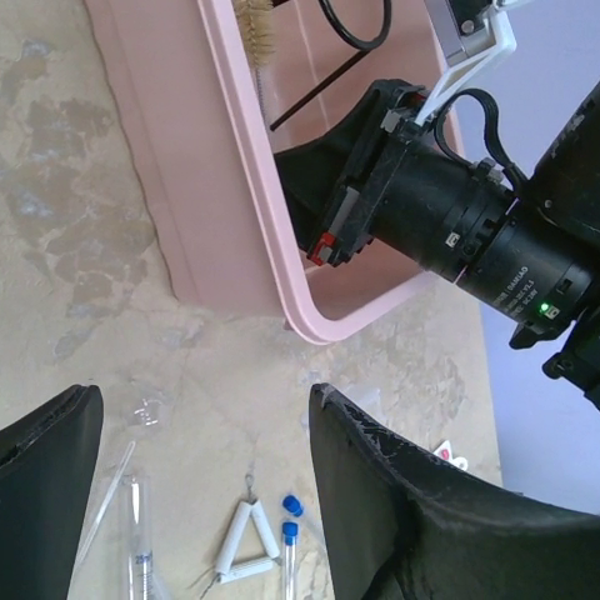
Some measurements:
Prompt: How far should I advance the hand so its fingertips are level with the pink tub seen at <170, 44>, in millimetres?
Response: 213 mm

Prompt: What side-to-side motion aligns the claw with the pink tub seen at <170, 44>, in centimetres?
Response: Left: 2.5 cm

